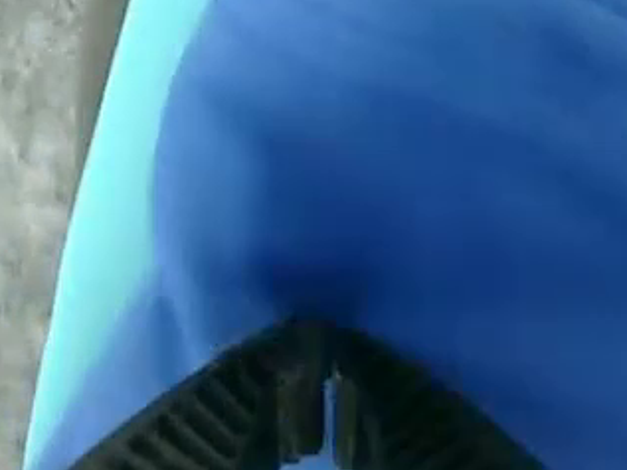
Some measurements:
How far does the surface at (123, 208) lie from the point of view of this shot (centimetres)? 13.4 cm
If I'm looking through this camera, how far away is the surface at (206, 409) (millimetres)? 110 mm
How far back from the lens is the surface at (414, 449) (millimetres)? 105 mm
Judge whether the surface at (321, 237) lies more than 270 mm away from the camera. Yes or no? No
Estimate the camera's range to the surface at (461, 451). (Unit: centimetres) 10.4 cm
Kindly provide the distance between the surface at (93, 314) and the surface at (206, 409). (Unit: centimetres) 3.3 cm
